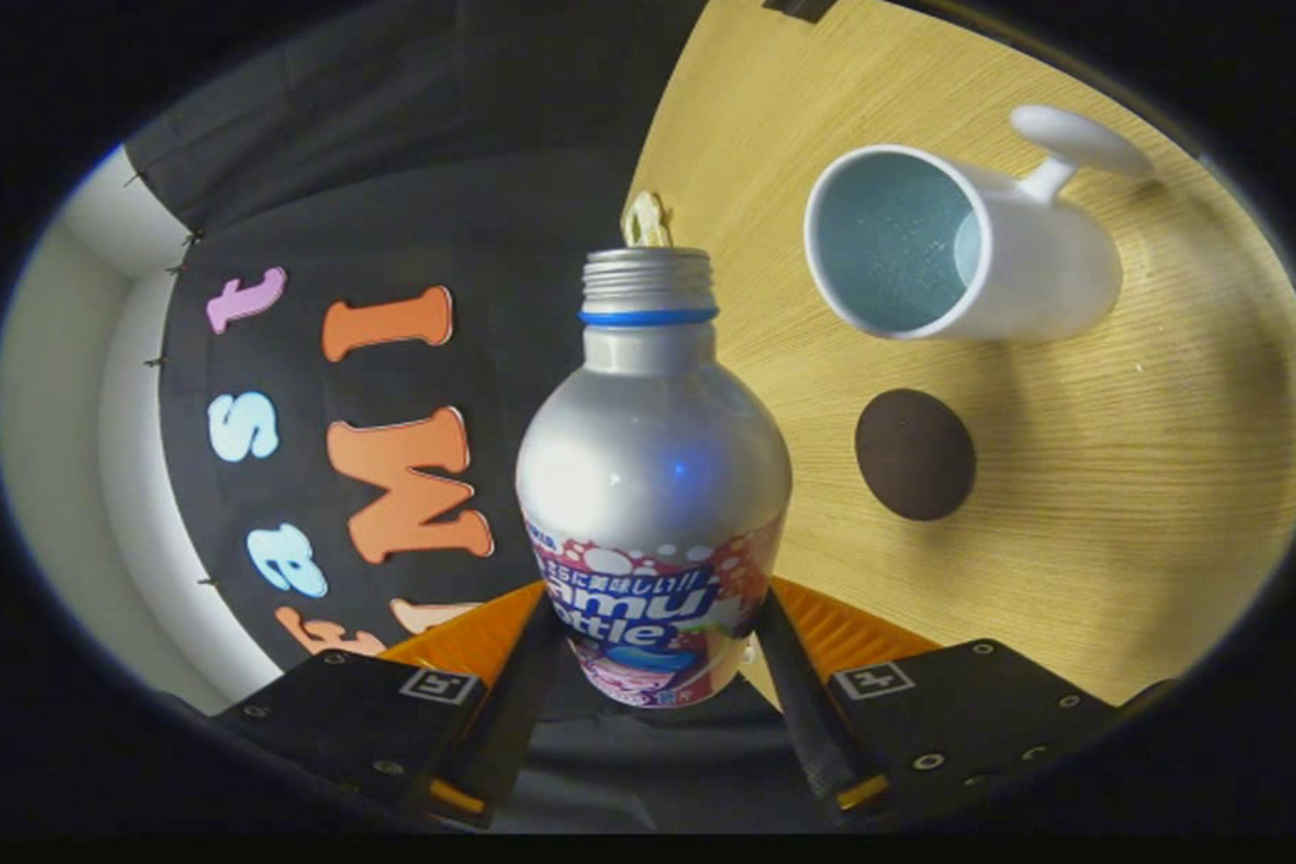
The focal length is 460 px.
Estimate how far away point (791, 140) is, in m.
0.197
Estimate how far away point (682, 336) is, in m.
0.089
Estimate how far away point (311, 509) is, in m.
0.612
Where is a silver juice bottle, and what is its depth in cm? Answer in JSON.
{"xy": [652, 481], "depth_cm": 8.5}
